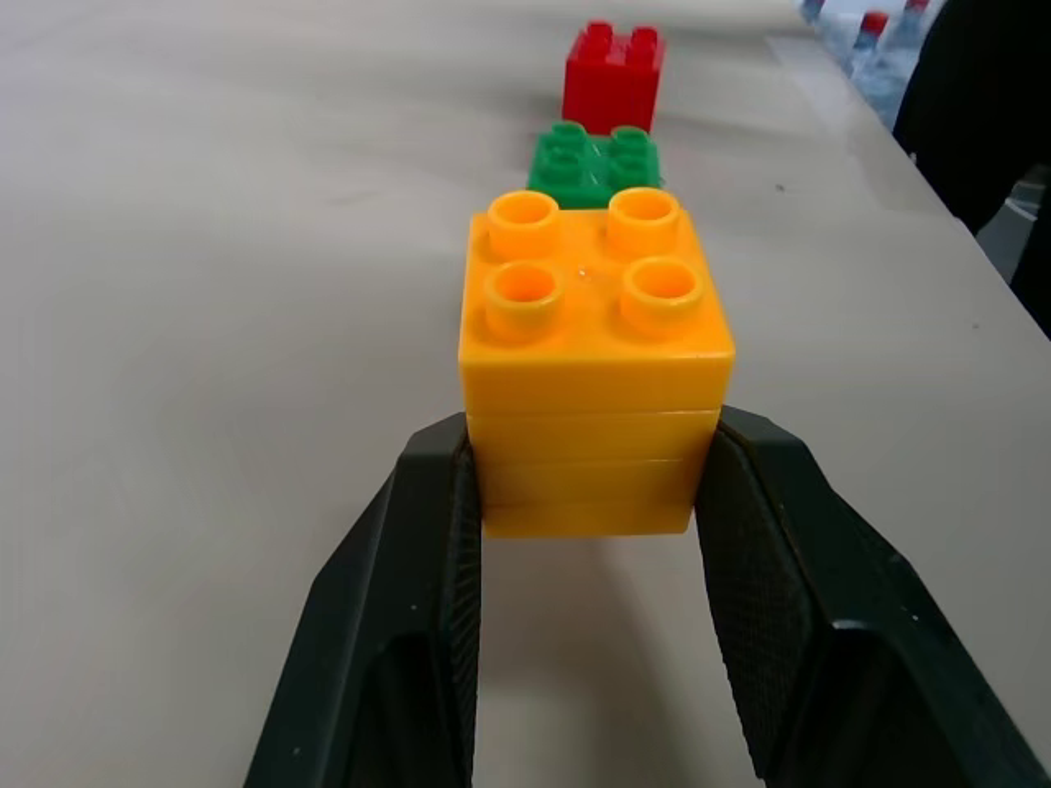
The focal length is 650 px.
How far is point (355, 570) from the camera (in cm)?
6.8
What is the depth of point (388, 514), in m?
0.072
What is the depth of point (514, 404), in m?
0.082
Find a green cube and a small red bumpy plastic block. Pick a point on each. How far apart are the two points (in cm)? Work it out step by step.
Green cube: at (578, 168), depth ≈ 16.4 cm
Small red bumpy plastic block: at (611, 69), depth ≈ 21.8 cm
Difference in the image plane ≈ 5.5 cm
Depth difference = 21.8 − 16.4 = 5.4 cm
Straight-line distance = √(difference in the image plane² + depth difference²) = √(5.5² + 5.4²) = 7.7 cm
